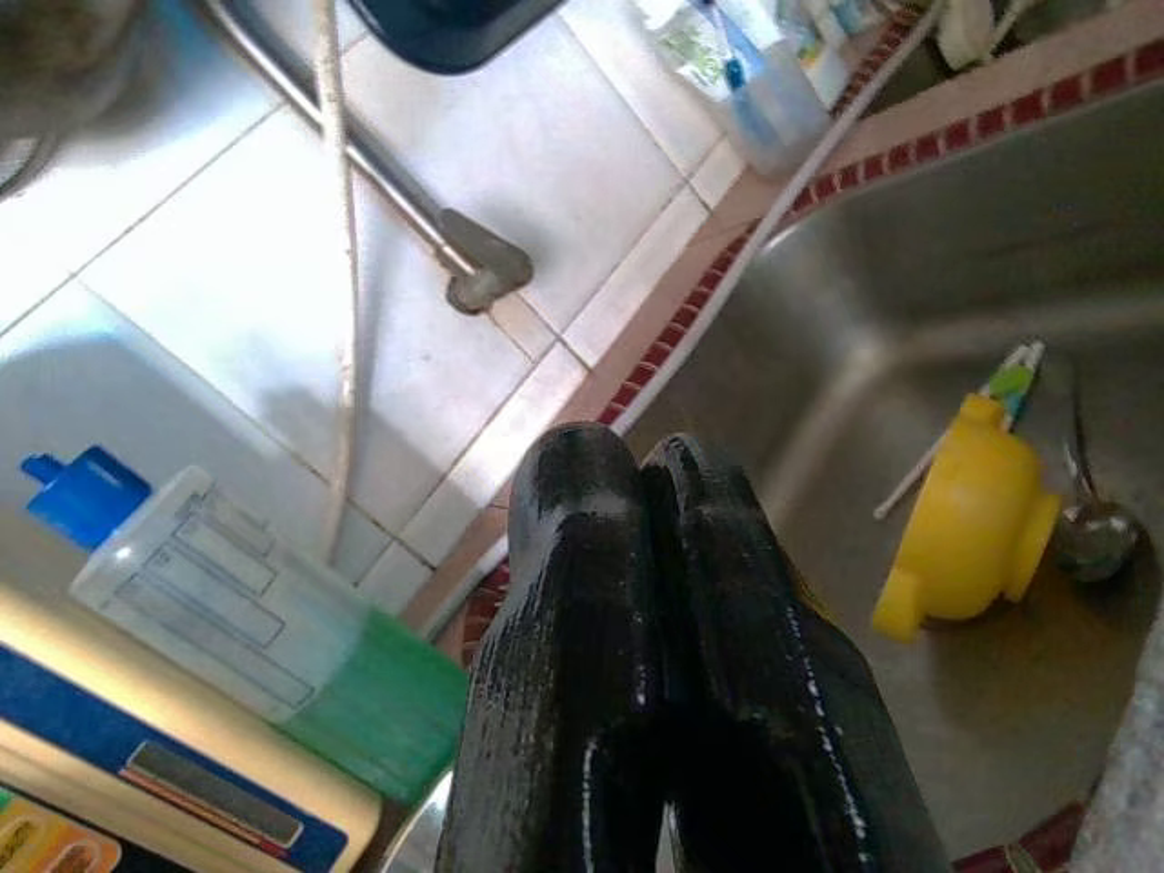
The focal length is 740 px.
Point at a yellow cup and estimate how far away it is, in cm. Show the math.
Position in the image: (984, 517)
Edge pixels: (915, 508), (1040, 558)
Size in the image = sqrt((1040 - 915)^2 + (558 - 508)^2) = 135 px
Real size: about 6.4 cm
Depth = focal length * real size / size in the image = 740 * 6.4 / 135 = 35.1 cm
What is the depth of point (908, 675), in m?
0.387
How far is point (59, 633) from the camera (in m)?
0.247
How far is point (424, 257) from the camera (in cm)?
50.7
